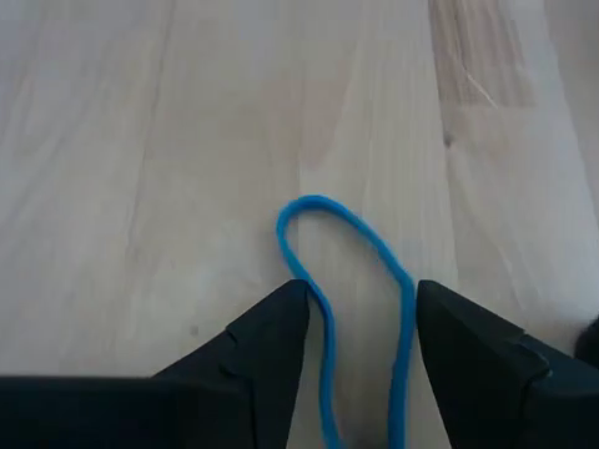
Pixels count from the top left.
How far from the camera would you say point [250, 162] is in metres? 0.121 m.
From this vantage point, how far off is point [206, 313] in metres? 0.106 m.
Depth to point [506, 283], please. Give it in metres. 0.110 m.
Find the distance between point [283, 303] and the camera. Give it in metres. 0.088 m.
